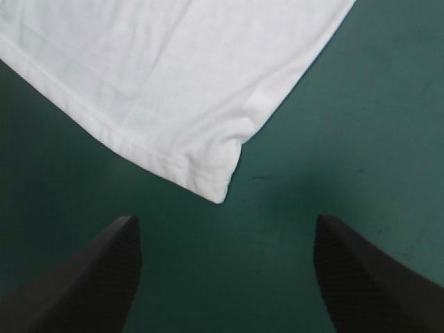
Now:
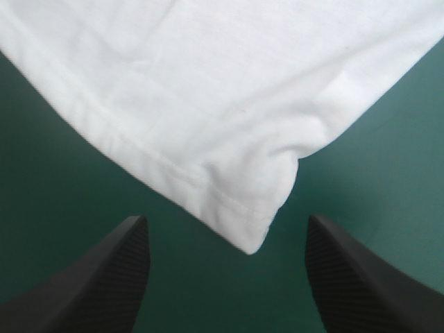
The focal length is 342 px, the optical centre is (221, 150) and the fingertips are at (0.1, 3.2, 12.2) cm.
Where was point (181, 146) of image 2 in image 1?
[169, 145]
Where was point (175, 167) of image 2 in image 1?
[167, 158]
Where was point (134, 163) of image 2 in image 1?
[142, 160]
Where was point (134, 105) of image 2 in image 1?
[139, 125]
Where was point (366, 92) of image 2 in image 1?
[272, 99]
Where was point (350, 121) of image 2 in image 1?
[266, 117]
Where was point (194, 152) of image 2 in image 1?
[177, 147]
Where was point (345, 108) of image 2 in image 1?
[262, 110]
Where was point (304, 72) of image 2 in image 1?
[236, 92]
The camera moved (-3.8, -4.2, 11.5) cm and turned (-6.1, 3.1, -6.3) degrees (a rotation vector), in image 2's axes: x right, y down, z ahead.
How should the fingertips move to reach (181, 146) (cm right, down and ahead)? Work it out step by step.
Match in image 1: (169, 145)
Lens distortion: small
With the camera's turn undone = (169, 145) rotated by (6.1, -3.1, 6.3) degrees = (152, 101)
Parallax in y = 101 - 146 = -45 px
Pixels from centre = 101 - 150 = -49 px
Depth = (focal length × move down - pixels from centre × move ahead) / parallax = (342 × (-4.2) - (-49) × 11.5) / (-45) = (-1436.4 - (-563.5)) / (-45) = -872.9 / (-45) = 19.4 cm
Right of the camera = (x - centre x) × depth / focal length = (181 - 221) × 19.4 / 342 = -2.3 cm
Down from the camera = (y - centre y) × depth / focal length = (146 - 150) × 19.4 / 342 = -0.2 cm
From the fingertips = (right, down, depth) - fingertips = (-2.3, -0.2, 19.4) - (0.1, 3.2, 12.2) = (-2.4, -3.4, 7.2) cm
Between the fingers? no
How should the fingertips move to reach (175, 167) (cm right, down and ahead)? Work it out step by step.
Match in image 1: (167, 158)
Lens distortion: small
With the camera's turn undone = (167, 158) rotated by (6.1, -3.1, 6.3) degrees = (149, 114)
Parallax in y = 114 - 167 = -53 px
Pixels from centre = 114 - 150 = -36 px
Depth = (focal length × move down - pixels from centre × move ahead) / parallax = (342 × (-4.2) - (-36) × 11.5) / (-53) = (-1436.4 - (-414)) / (-53) = -1022.4 / (-53) = 19.3 cm
Right of the camera = (x - centre x) × depth / focal length = (175 - 221) × 19.3 / 342 = -2.6 cm
Down from the camera = (y - centre y) × depth / focal length = (167 - 150) × 19.3 / 342 = 1.0 cm
From the fingertips = (right, down, depth) - fingertips = (-2.6, 1.0, 19.3) - (0.1, 3.2, 12.2) = (-2.7, -2.2, 7.1) cm
Between the fingers? no
